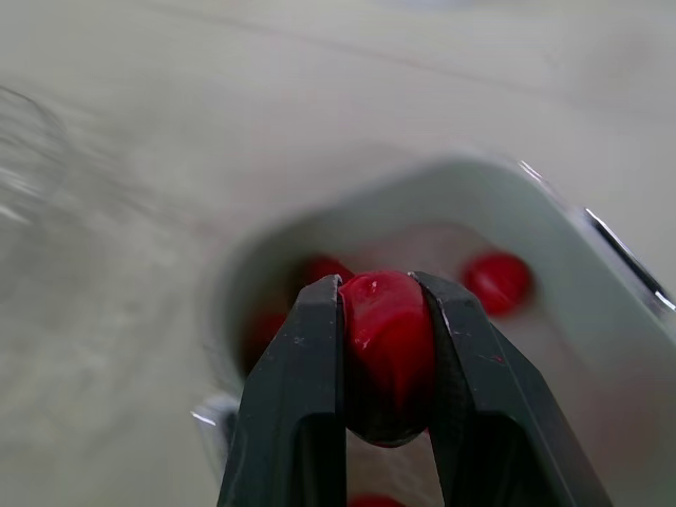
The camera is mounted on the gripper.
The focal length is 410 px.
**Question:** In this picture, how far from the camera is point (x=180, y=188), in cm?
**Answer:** 24.3 cm, roughly.

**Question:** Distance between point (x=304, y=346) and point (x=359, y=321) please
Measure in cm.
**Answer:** roughly 1.3 cm

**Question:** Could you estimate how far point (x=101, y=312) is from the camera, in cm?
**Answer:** Its depth is about 20.7 cm.

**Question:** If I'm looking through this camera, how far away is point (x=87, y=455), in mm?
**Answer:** Estimated at 177 mm.

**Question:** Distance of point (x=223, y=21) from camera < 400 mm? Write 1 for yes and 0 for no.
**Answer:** 1

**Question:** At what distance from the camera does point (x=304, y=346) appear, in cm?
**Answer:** That's 6.4 cm.

